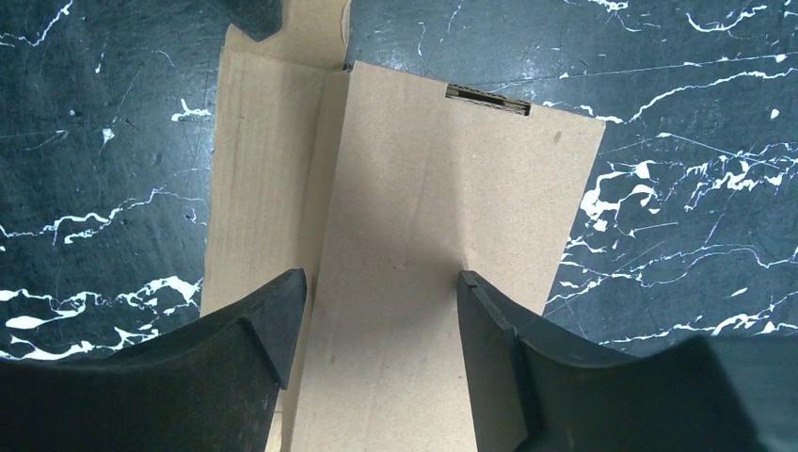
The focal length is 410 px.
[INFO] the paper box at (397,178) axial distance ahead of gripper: 1.8 cm
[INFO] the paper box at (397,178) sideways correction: Right: 0.7 cm
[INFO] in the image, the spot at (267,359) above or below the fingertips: Below
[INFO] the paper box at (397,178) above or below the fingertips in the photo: Above
